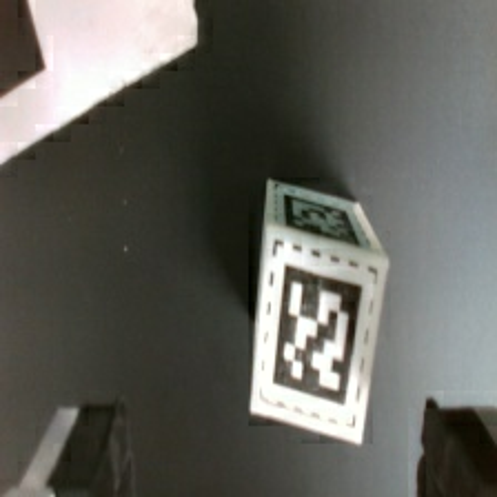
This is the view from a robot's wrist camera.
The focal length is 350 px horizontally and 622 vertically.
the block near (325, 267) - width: 3 cm
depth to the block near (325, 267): 9 cm
